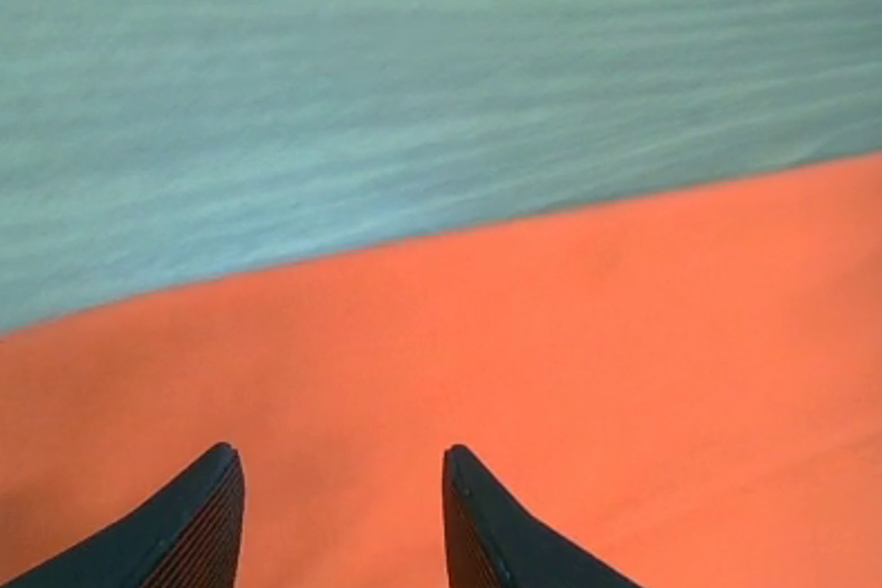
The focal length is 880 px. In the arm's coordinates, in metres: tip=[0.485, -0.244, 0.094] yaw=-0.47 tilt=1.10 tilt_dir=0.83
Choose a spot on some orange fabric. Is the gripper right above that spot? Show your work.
Orange fabric: at (795, 393)
Where the gripper would land: (211, 461)
Offset right in the image ~ 0.211 m
Offset up in the image ~ 0.024 m
Image right, in the arm's axes = (cos(yaw), sin(yaw)) = (cos(-0.47), sin(-0.47)) = (0.892, -0.453)
Image up, in the arm's axes = (-sin(yaw), cos(yaw)) = (0.453, 0.892)
Move = offset right * image right + offset up * image up = 0.211 * (0.892, -0.453) + 0.024 * (0.453, 0.892) = (0.199, -0.074) m
Goal = tip + move = (0.485, -0.244) + (0.199, -0.074) = (0.684, -0.318) m
Distance to move = sqrt(0.199**2 + (-0.074)**2) = 0.212 m
Lined up (within 0.02 m)? 0.212 >= 0.02, so no
